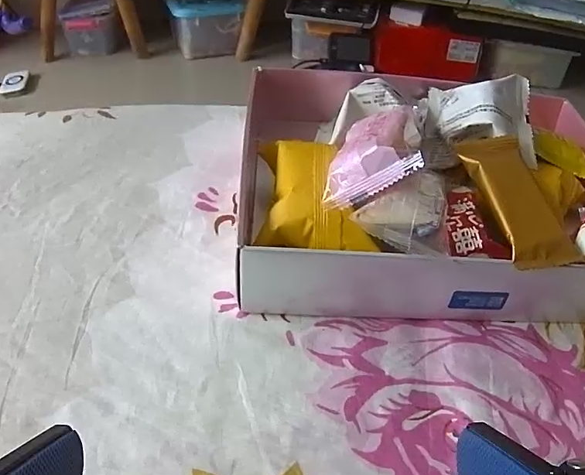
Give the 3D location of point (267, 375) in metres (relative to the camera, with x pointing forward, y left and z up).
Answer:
(0.271, 0.012, -0.066)

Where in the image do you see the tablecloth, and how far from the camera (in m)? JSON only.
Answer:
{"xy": [56, 281], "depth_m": 0.306}

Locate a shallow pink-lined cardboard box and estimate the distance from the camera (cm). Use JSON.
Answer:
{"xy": [453, 288], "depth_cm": 27.9}

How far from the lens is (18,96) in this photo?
106.7cm

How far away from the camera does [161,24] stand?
3.956 ft

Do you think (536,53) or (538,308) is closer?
(538,308)

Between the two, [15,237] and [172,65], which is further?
[172,65]

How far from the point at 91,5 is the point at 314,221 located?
106.0cm

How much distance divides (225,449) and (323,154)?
0.173 meters

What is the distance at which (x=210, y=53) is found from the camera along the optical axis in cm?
120.0

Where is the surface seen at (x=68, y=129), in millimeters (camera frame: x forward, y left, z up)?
(415, 170, 85)

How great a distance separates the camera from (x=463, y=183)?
0.321 metres

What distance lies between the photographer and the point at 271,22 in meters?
1.191

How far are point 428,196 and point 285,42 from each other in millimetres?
1048

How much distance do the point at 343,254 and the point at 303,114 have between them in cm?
18.9

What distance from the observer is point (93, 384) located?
0.851 ft

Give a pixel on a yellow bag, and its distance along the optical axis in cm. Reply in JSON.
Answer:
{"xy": [307, 207], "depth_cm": 29.2}

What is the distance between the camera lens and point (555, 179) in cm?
32.4

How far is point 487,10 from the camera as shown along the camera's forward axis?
3.473ft

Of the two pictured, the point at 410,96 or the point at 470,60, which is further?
the point at 470,60
